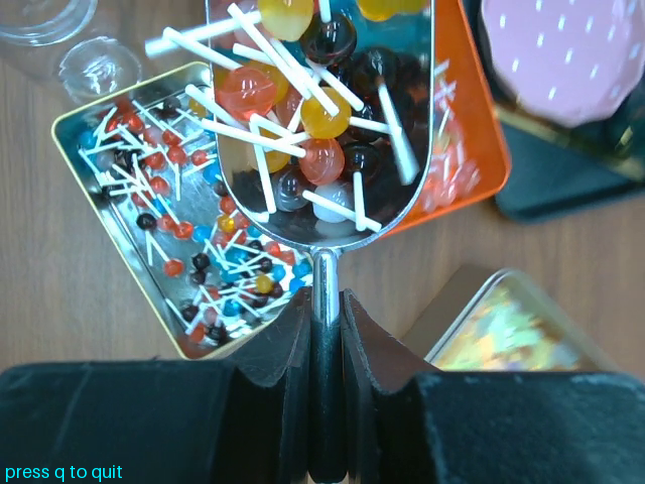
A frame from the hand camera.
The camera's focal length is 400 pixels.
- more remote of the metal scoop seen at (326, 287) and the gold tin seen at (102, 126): The gold tin.
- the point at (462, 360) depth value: 0.38 m.
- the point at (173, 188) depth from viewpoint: 0.31 m.
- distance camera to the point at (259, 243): 0.32 m.
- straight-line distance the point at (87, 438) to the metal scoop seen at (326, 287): 0.08 m.
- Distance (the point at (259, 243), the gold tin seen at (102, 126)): 0.14 m.
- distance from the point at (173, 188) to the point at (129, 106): 0.07 m.
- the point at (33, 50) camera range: 0.29 m.
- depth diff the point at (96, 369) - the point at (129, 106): -0.26 m.
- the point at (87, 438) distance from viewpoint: 0.03 m.
